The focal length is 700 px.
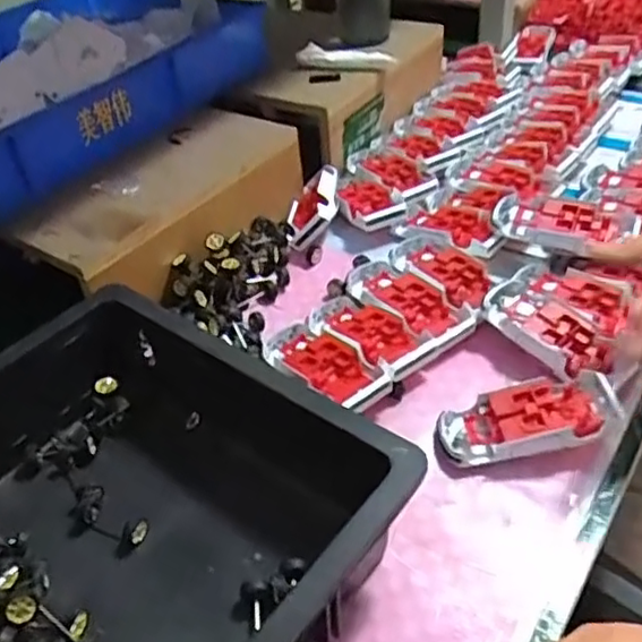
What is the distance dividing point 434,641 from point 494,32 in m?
1.098

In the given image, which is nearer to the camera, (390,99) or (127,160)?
(127,160)

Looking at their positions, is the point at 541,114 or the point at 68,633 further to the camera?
the point at 541,114

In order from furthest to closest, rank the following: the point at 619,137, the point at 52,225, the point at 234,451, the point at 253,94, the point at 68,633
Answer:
the point at 619,137, the point at 253,94, the point at 52,225, the point at 234,451, the point at 68,633

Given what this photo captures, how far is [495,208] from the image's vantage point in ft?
2.320

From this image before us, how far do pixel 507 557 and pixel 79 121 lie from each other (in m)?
0.553

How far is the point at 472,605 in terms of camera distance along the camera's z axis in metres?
0.444

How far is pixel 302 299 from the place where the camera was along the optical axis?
687 mm

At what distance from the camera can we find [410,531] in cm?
48.5

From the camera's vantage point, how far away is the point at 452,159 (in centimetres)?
80.8

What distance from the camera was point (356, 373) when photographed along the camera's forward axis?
567mm

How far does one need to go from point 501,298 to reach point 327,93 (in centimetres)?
36.8

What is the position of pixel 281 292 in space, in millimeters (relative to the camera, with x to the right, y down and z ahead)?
(-39, -28, 688)

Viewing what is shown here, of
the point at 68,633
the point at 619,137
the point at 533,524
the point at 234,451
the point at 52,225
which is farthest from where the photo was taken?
the point at 619,137

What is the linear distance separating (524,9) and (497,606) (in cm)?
98.7

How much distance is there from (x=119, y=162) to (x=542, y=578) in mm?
539

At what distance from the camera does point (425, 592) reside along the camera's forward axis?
1.483ft

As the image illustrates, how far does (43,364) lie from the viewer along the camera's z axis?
0.554m

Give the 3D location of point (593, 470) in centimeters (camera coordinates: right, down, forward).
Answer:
(19.6, 10.7, 50.3)

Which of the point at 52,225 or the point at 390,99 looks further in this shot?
the point at 390,99

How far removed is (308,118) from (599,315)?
0.391 metres

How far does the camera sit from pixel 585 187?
766 mm

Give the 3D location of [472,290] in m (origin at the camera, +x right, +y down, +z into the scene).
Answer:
(0.141, -0.028, 0.647)
